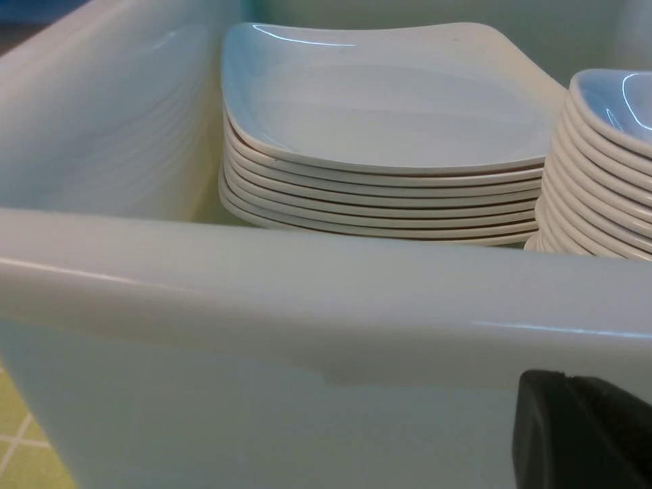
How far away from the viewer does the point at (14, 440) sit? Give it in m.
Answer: 0.254
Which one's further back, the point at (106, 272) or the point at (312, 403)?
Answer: point at (312, 403)
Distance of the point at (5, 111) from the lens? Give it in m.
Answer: 0.201
